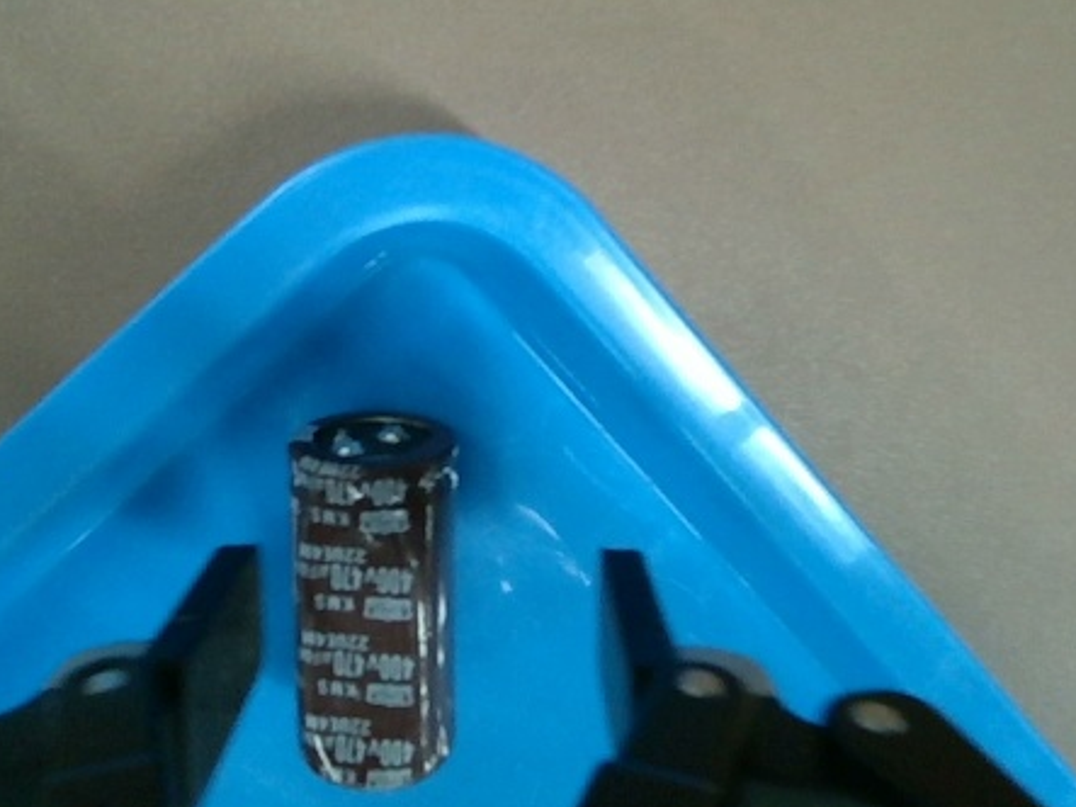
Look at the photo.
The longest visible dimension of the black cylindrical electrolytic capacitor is 63 mm.
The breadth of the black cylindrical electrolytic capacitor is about 25 mm.
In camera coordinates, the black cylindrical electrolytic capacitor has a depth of 150 mm.
